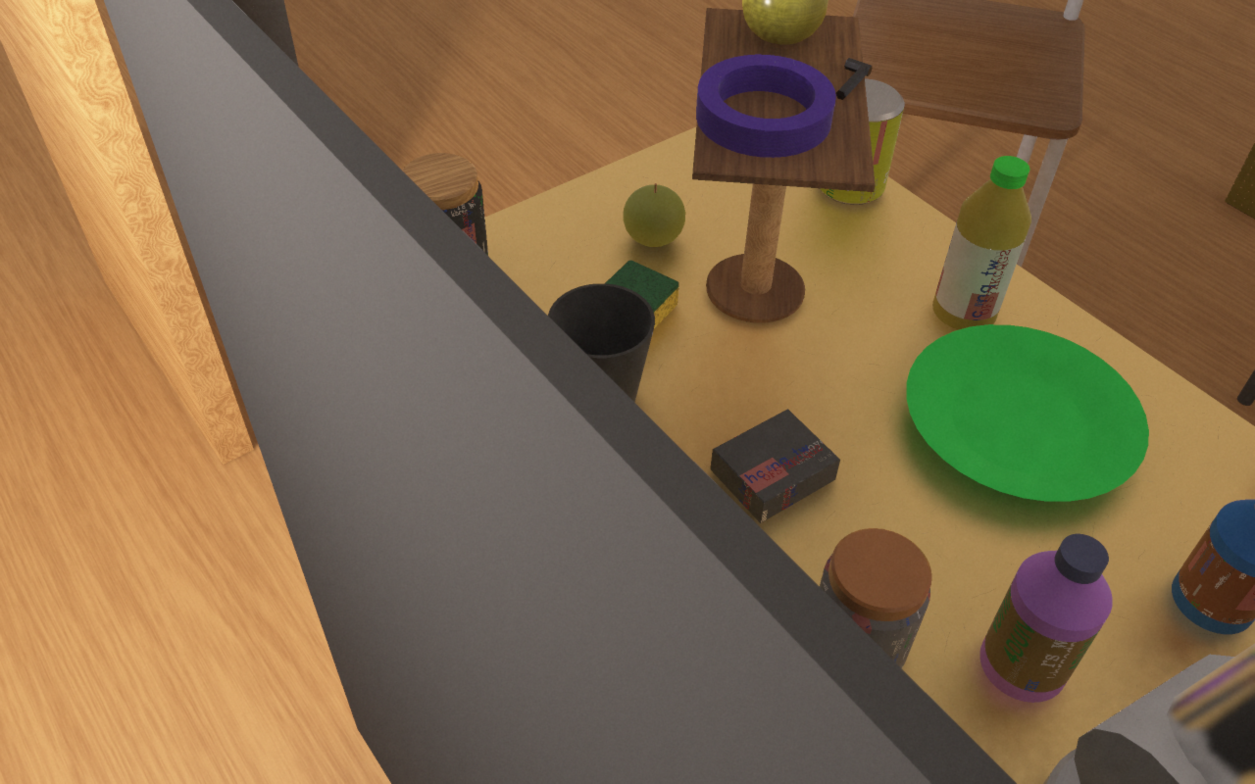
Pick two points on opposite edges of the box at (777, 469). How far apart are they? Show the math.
Actual span ~ 7.1 cm
Opposite edges: (753, 427), (796, 501)
Span in the image = sqrt((796 - 753)**2 + (501 - 427)**2) = 86 px
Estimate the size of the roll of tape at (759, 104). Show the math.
Actual span ~ 10.4 cm
Opposite edges: (697, 97), (832, 114)
Span in the image = sqrt((832 - 697)**2 + (114 - 97)**2) = 136 px
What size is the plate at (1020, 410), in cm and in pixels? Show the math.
Actual span ~ 20.2 cm
Opposite edges: (909, 373), (1146, 452)
Span in the image = sqrt((1146 - 909)**2 + (452 - 373)**2) = 250 px
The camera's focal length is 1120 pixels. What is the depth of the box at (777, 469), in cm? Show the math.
Distance = focal length * actual span / span in the image = 1120 * 7.1 / 86 = 92.5 cm
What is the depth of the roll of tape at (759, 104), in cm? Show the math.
Distance = focal length * actual span / span in the image = 1120 * 10.4 / 136 = 85.6 cm
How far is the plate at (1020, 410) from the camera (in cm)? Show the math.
Distance = focal length * actual span / span in the image = 1120 * 20.2 / 250 = 90.5 cm
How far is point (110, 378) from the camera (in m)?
2.122
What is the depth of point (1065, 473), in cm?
93.2
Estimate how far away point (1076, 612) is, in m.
0.723
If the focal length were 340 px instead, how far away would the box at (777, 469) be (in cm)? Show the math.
Distance = focal length * actual span / span in the image = 340 * 7.1 / 86 = 28.1 cm
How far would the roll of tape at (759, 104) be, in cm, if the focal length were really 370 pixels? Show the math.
Distance = focal length * actual span / span in the image = 370 * 10.4 / 136 = 28.3 cm
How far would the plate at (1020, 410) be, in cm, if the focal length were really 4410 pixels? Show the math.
Distance = focal length * actual span / span in the image = 4410 * 20.2 / 250 = 356.3 cm
